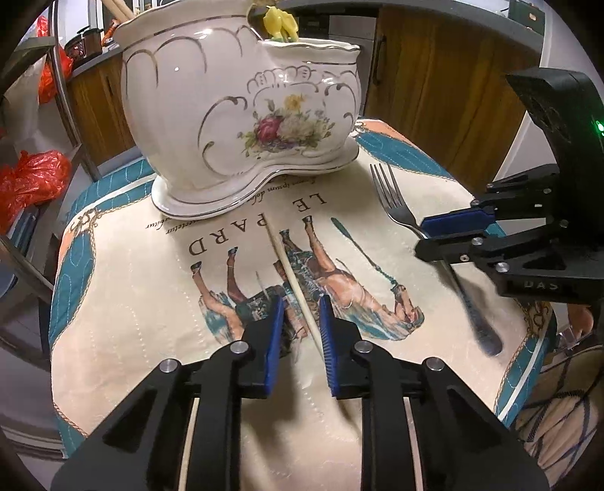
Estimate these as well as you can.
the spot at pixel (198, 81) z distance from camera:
81 mm
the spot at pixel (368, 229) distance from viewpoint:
166 mm
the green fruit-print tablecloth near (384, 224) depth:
Can't see any green fruit-print tablecloth
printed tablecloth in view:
Yes
